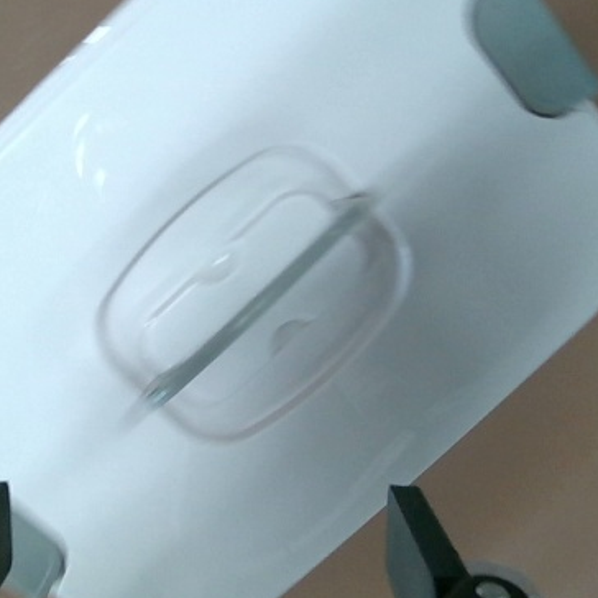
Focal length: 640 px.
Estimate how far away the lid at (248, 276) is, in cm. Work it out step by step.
Physical size ≈ 23.6 cm
Endpoints: (54, 71), (428, 466)
Size in the image = √((428 - 54)² + (466 - 71)²) = 544 px
Distance from the camera = focal length × physical size / size in the image = 640 × 23.6 / 544 = 27.8 cm
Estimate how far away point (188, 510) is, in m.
0.29
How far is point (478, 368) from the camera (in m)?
0.29
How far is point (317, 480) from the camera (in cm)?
29.0
